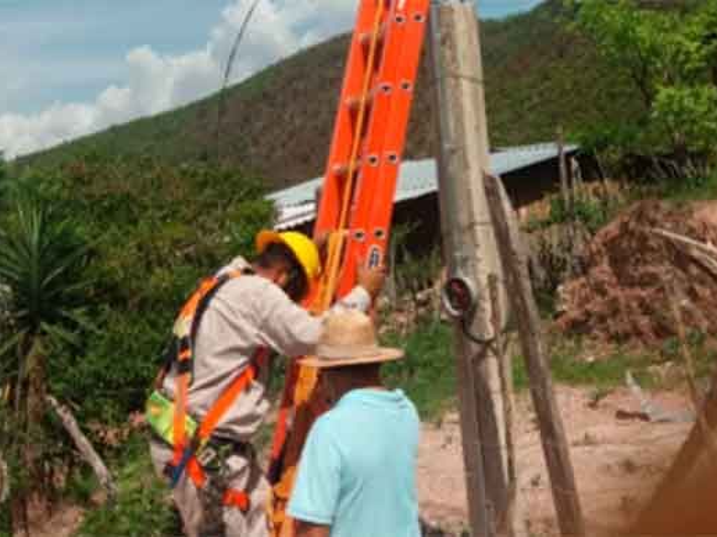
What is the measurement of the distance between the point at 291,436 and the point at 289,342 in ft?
2.05

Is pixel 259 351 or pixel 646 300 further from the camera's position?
pixel 646 300

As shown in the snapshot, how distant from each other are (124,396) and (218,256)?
211 cm

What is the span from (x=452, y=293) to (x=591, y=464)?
8.20 ft

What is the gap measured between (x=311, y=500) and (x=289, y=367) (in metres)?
2.01

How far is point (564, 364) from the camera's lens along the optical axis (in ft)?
36.7

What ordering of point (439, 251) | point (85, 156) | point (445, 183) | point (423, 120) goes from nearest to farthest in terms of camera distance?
point (445, 183), point (85, 156), point (439, 251), point (423, 120)

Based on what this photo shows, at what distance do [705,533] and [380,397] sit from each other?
111cm

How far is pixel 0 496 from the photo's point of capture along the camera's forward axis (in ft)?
28.9

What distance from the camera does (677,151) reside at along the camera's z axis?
16.0 metres

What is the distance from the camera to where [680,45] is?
1560 cm

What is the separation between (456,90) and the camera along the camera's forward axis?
13.8ft

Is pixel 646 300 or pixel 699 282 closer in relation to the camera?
pixel 699 282

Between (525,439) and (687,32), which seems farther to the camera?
(687,32)

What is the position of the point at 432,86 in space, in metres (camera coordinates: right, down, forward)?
(0.26, -0.65, 4.27)

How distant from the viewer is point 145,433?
10583 millimetres

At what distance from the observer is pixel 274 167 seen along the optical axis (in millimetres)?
43346

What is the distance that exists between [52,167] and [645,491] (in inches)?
436

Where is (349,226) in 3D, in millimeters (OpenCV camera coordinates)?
(-37, -172, 4949)

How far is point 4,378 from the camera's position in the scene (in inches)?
384

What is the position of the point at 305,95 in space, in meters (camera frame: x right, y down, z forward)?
(-2.06, -6.67, 46.11)

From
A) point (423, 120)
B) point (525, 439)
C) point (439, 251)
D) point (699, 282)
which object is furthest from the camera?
point (423, 120)

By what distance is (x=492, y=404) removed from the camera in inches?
167
